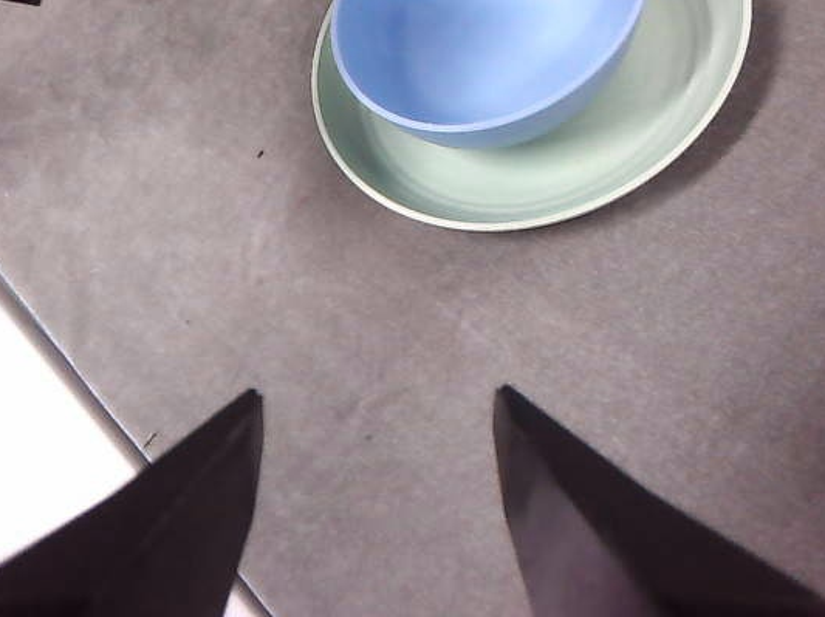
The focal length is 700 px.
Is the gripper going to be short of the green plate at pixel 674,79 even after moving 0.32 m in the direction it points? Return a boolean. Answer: false
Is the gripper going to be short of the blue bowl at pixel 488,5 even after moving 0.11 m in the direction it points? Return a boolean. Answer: true
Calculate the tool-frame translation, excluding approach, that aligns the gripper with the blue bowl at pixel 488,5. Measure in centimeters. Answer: 5.7 cm to the right, 5.7 cm up
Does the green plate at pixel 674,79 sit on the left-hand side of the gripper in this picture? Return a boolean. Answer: false
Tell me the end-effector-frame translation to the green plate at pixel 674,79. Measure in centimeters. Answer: 13.0 cm to the right, 2.8 cm up, 20.6 cm forward
